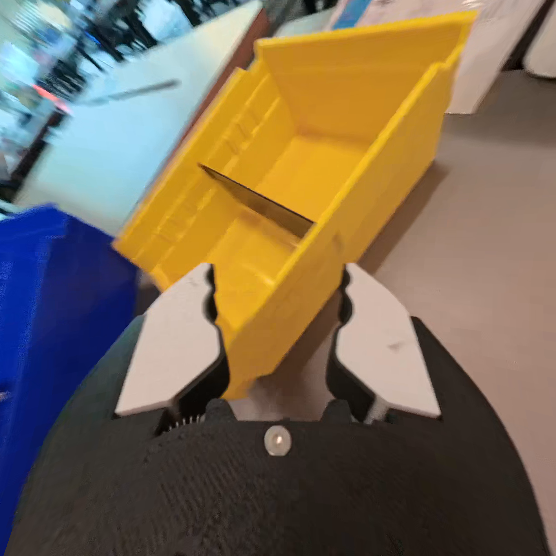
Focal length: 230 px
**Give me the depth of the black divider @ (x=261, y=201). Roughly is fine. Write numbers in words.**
Twenty-three centimetres

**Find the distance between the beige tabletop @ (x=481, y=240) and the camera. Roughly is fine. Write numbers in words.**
Eighteen centimetres

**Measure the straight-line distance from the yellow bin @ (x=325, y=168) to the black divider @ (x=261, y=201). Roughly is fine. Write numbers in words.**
Ten centimetres

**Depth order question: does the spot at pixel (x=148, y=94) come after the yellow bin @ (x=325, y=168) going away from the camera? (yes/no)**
Yes

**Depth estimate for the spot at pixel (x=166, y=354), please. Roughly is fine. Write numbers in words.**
Seven centimetres

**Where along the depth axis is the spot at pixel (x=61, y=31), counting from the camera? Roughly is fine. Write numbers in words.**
Three hundred sixty-seven centimetres

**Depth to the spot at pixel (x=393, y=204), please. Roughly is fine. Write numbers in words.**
Twenty centimetres

